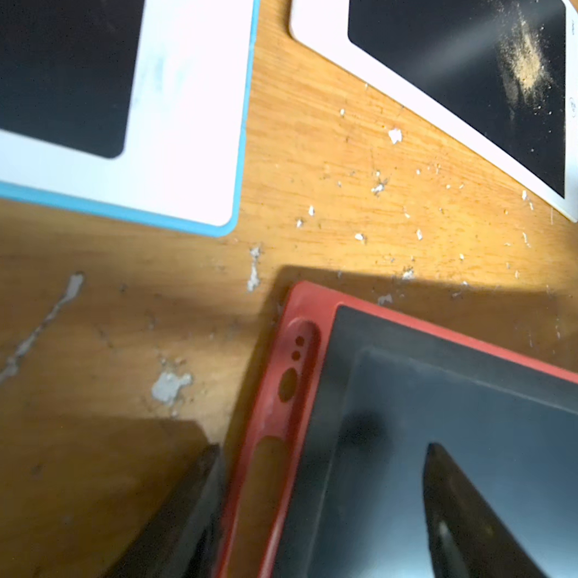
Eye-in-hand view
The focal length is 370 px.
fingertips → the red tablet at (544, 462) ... 4 inches
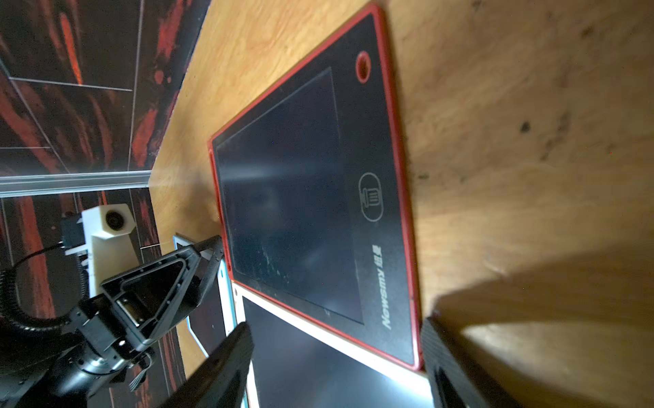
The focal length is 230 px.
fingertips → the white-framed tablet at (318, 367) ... 3 inches
